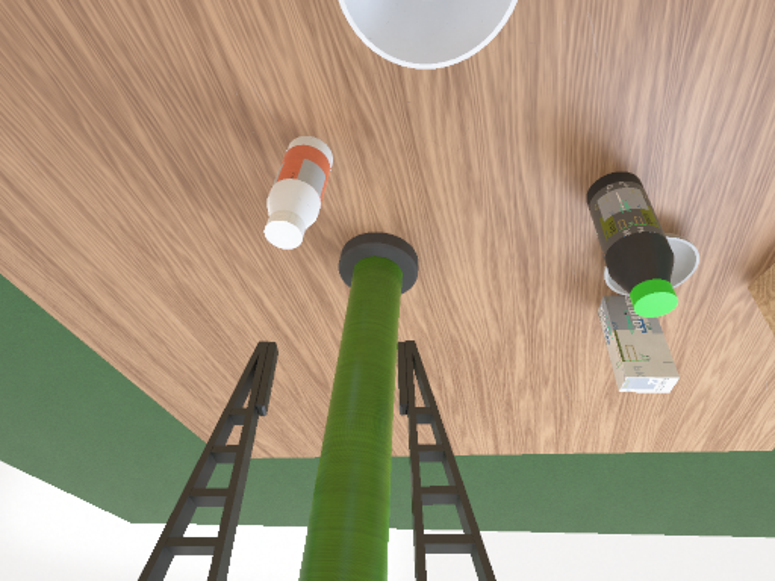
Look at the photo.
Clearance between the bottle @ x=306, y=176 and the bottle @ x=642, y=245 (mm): 243mm
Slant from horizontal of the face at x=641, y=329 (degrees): 90 deg
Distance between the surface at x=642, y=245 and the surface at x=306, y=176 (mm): 273mm
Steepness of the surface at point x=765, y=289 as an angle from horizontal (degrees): 90 deg
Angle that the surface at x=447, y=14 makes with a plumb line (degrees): 34 deg
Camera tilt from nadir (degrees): 49 deg
